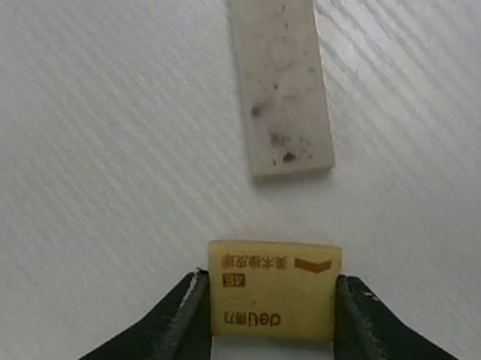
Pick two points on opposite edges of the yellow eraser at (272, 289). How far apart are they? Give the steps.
Physical size ≈ 2.2 cm
Opposite edges: (270, 338), (275, 243)
Size in pixels = √((275 - 270)² + (338 - 243)²) = 95 px
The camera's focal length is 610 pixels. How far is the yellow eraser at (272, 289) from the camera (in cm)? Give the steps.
Distance = focal length × physical size / size in pixels = 610 × 2.2 / 95 = 14.1 cm
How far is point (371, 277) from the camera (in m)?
0.153
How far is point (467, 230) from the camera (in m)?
0.153
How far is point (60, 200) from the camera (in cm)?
15.6
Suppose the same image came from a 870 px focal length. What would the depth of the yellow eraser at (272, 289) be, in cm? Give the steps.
Distance = focal length × physical size / size in pixels = 870 × 2.2 / 95 = 20.1 cm
